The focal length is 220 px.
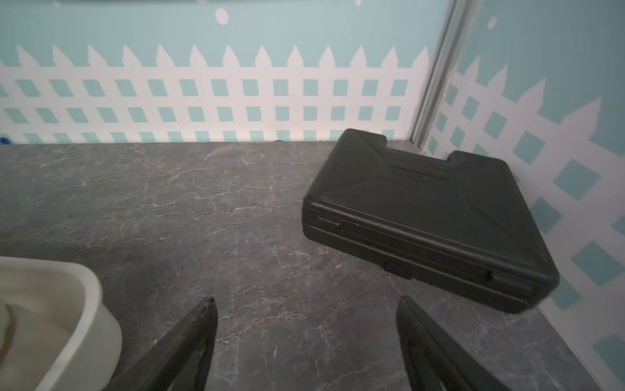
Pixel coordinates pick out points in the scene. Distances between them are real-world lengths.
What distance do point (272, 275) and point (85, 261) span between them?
215mm

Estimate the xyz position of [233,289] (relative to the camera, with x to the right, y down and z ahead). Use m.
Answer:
(-0.082, 0.091, 0.228)

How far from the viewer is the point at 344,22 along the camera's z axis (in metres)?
0.373

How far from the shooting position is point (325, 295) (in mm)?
228

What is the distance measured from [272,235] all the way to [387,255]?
138mm

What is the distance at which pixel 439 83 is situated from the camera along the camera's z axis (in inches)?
16.41

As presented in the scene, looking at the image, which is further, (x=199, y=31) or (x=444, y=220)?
(x=199, y=31)

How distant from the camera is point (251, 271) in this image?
0.244 meters

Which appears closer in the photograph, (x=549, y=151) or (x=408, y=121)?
(x=549, y=151)

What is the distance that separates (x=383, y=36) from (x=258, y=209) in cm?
35.8

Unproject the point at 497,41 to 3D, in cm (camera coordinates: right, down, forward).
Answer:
(26.3, -20.4, 31.1)

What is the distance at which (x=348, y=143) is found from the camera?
0.319m

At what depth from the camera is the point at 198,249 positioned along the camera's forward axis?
0.261m

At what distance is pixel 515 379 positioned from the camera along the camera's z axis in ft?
0.606

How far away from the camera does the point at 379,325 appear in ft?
0.686

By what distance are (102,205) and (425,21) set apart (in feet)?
1.921

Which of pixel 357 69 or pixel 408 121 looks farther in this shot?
pixel 408 121

